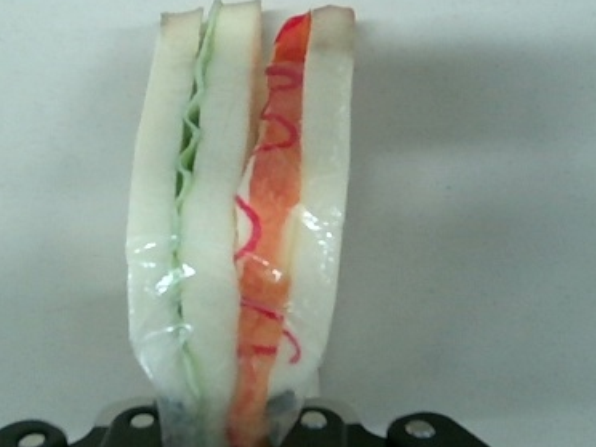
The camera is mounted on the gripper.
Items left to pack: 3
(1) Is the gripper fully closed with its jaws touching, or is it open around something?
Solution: The gripper's jaws are apart, with the wrapped item between them.
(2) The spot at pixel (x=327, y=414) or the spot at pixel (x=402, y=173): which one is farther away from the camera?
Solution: the spot at pixel (x=402, y=173)
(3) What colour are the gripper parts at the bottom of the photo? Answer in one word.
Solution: Black
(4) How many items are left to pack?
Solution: There are 3 items left to pack.
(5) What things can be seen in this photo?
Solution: A sandwich in clear wrapping, parts of a black gripper and a plain pale surface are in view.
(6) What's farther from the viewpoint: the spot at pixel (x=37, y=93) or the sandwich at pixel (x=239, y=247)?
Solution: the spot at pixel (x=37, y=93)
